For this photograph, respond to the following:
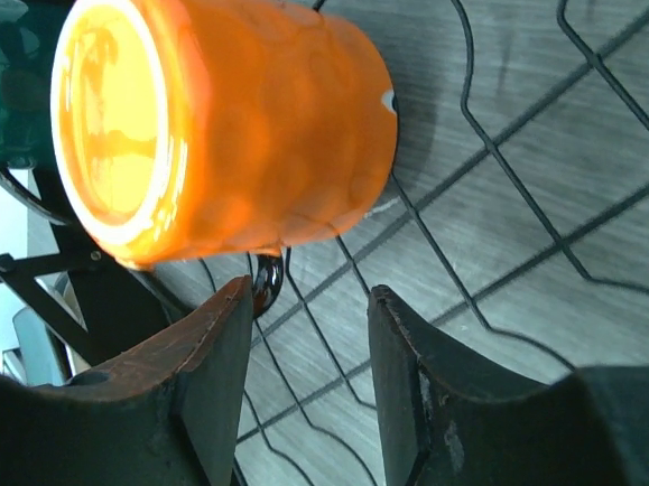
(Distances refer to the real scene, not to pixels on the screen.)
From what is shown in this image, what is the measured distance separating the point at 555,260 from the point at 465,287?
34 millimetres

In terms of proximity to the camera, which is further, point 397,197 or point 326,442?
point 326,442

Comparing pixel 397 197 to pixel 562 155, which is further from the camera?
pixel 397 197

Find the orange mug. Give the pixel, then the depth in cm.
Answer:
(220, 114), 12.1 cm

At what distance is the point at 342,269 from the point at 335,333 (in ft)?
0.093

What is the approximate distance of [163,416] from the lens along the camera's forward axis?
0.215ft

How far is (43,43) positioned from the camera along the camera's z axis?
225 millimetres

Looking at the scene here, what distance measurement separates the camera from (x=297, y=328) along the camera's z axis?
22.6 centimetres

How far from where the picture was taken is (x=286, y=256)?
224 millimetres

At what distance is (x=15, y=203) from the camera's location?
56.8 cm

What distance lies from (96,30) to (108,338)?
0.174m

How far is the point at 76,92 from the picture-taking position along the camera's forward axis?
14.6cm

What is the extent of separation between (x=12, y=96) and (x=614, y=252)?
0.835ft

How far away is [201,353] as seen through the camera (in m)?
0.089

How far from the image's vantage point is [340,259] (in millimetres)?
210

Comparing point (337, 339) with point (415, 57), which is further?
point (337, 339)

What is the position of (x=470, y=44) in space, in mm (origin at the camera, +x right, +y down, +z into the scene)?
(52, -72, 174)

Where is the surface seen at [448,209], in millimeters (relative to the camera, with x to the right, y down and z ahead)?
(48, -13, 188)
